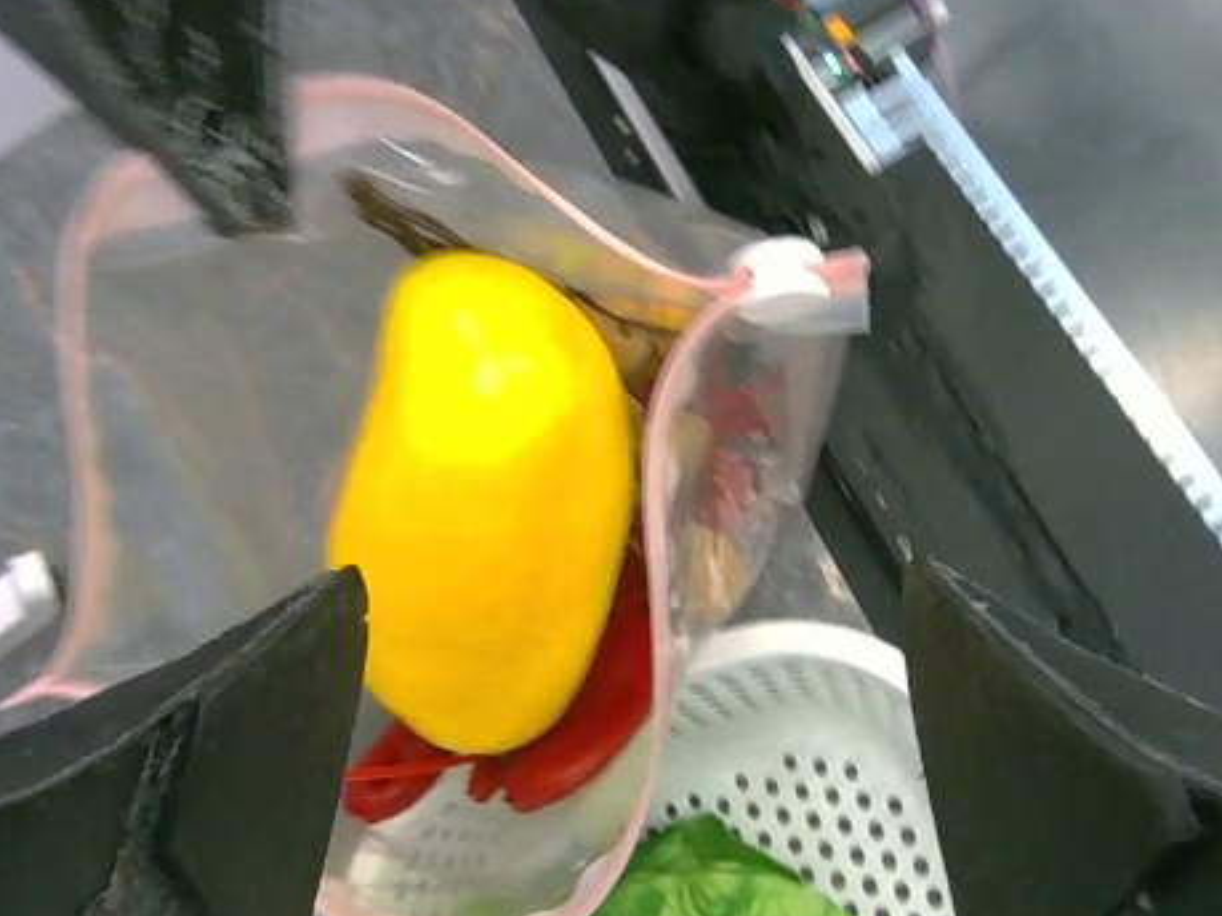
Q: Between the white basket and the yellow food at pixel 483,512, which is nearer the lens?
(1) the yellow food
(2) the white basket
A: 1
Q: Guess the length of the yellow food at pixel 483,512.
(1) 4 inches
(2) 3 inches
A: 1
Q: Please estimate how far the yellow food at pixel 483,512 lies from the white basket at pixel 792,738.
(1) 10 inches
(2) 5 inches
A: 1
